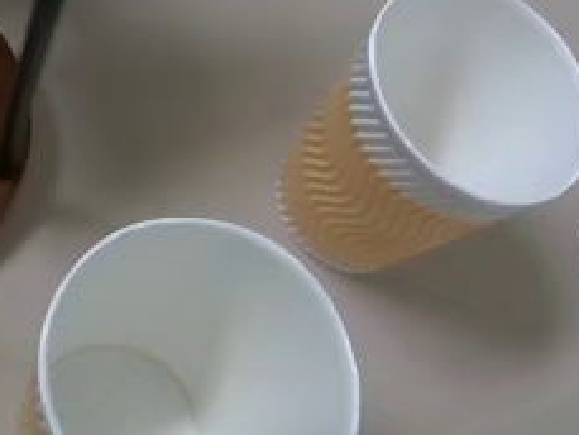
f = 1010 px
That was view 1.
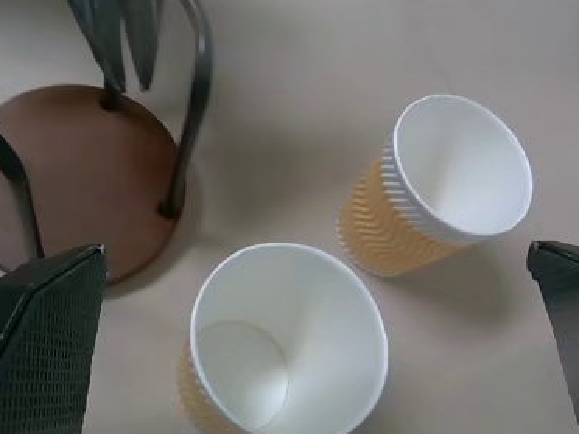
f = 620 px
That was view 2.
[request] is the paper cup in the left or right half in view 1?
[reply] Right
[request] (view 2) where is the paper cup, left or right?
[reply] Right
